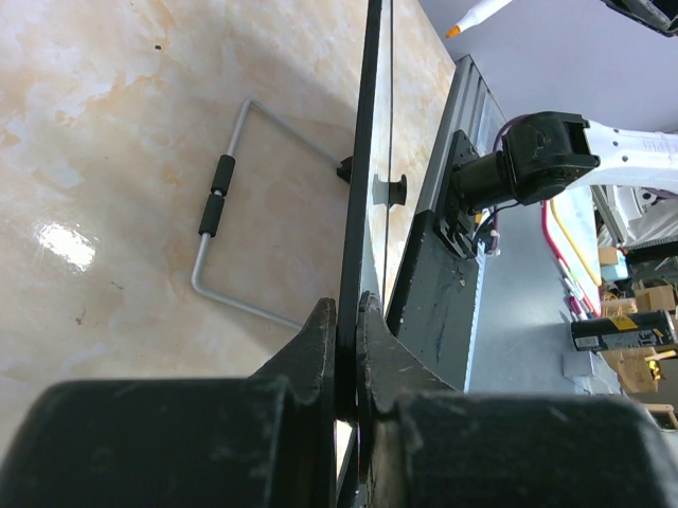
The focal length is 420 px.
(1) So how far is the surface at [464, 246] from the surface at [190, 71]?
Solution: 35.1 centimeters
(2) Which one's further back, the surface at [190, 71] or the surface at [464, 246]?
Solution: The surface at [464, 246]
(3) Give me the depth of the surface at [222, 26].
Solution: 30.2 centimeters
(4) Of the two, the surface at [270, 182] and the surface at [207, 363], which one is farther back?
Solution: The surface at [270, 182]
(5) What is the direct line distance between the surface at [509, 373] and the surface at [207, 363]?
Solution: 42.1 centimeters
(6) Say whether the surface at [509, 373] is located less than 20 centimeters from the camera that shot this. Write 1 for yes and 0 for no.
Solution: 0
